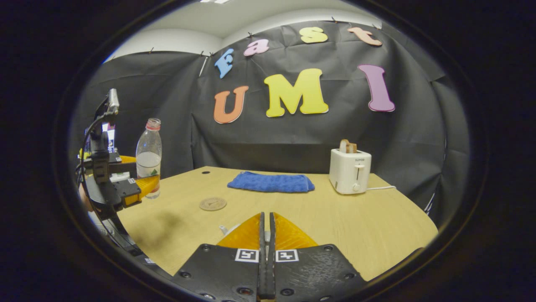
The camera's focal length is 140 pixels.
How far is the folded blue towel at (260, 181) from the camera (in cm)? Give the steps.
Physical size ~ 35.6 cm
Edges: (232, 180), (314, 185)
Apparent size = sqrt((314 - 232)**2 + (185 - 180)**2) = 82 px
Distance = focal length * physical size / apparent size = 140 * 35.6 / 82 = 60.8 cm
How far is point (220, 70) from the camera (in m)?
1.03
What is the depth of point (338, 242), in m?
0.21
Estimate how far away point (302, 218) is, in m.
0.33
